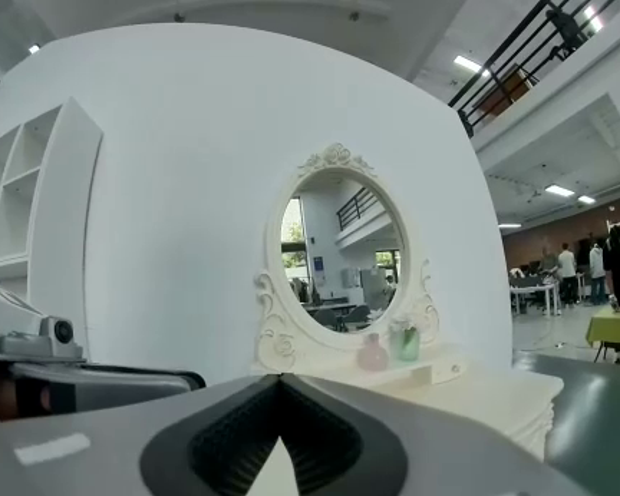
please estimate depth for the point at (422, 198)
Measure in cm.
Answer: 83
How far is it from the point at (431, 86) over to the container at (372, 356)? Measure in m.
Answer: 4.94
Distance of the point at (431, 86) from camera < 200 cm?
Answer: Nope.
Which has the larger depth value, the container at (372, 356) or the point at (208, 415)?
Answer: container at (372, 356)
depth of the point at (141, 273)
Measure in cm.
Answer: 60
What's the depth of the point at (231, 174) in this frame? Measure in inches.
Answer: 28
